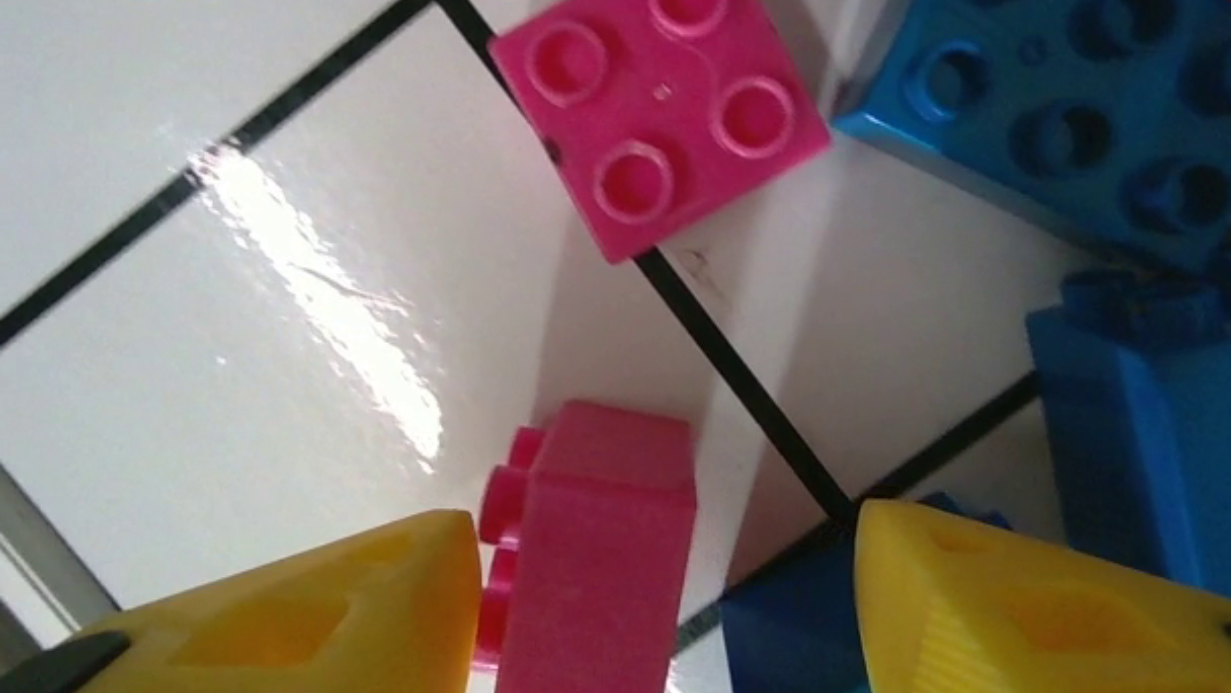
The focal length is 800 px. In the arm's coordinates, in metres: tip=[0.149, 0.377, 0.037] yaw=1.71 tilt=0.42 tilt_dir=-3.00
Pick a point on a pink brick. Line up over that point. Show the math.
Pink brick: at (588, 570)
Spot straight below the gripper: (665, 549)
Gap right in the image ≈ -0.008 m
Gap up in the image ≈ -0.001 m
Image right, in the arm's axes = (cos(yaw), sin(yaw)) = (cos(1.71), sin(1.71)) = (-0.139, 0.990)
Image up, in the arm's axes = (-sin(yaw), cos(yaw)) = (-0.990, -0.139)
Move = gap right × image right + gap up × image up = -0.008 × (-0.139, 0.990) + (-0.001) × (-0.990, -0.139) = (0.002, -0.008) m
Goal = tip + move = (0.149, 0.377) + (0.002, -0.008) = (0.151, 0.369) m
Distance to move = √(0.002² + (-0.008)²) = 0.008 m
Lined up already (within 0.02 m)? 0.008 < 0.02, so yes
